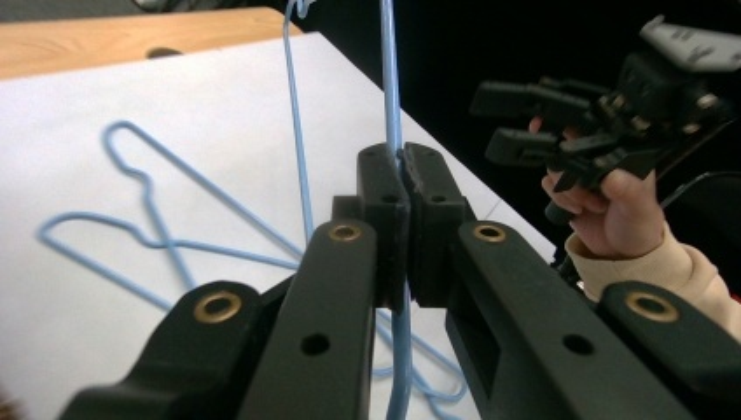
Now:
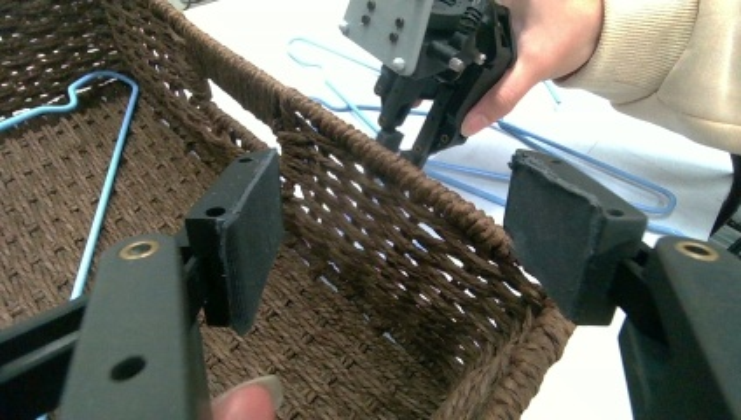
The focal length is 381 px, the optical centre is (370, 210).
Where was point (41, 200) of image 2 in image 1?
out of view
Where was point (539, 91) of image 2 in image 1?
hidden
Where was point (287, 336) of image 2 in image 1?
out of view
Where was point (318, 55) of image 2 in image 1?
[148, 155]
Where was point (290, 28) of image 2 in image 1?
[120, 107]
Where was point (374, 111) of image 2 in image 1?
[198, 253]
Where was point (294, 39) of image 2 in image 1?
[121, 125]
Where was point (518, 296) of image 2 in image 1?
out of view
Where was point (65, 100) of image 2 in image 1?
out of view
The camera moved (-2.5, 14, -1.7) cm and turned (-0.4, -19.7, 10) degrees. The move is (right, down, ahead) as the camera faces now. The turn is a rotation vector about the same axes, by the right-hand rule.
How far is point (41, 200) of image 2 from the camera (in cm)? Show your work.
Match in image 1: out of view, so can't triangulate
Depth by eye ≈ 25.4 cm
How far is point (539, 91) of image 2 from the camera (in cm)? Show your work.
Match in image 1: hidden, so can't triangulate
Depth by eye ≈ 40.3 cm
